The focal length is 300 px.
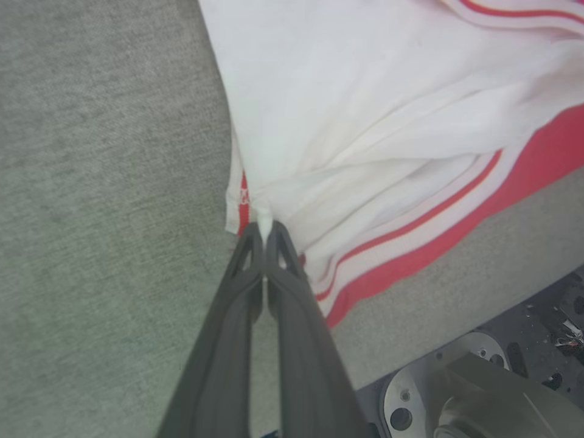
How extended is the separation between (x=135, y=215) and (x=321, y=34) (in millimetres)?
91

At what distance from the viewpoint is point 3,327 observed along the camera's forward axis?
0.091 metres

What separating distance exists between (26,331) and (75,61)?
0.091 m

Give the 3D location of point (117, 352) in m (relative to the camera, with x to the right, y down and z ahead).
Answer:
(-0.060, 0.046, 0.100)

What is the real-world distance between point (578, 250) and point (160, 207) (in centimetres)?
20.6

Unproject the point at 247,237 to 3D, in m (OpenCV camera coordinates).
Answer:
(-0.014, 0.006, 0.093)

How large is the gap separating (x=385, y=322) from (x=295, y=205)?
0.069 m

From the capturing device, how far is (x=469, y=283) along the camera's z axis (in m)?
0.143

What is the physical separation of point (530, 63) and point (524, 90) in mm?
13

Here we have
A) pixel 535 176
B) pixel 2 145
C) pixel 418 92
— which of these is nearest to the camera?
pixel 2 145

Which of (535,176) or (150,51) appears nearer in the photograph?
(150,51)

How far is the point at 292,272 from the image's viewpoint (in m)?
0.084

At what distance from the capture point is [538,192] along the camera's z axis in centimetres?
14.5

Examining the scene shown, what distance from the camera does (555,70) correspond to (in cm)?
12.3

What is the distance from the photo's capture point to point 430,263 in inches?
5.26

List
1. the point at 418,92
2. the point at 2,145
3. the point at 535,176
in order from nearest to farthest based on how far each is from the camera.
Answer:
the point at 2,145, the point at 418,92, the point at 535,176

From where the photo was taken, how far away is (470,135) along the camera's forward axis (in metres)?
0.115

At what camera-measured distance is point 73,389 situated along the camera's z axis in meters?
0.098

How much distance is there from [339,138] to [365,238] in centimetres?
4.0

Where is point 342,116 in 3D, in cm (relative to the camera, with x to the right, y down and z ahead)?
(1.8, -3.7, 10.8)

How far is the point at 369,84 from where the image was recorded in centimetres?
10.9

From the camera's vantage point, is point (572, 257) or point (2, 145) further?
point (572, 257)

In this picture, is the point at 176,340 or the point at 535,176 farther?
the point at 535,176
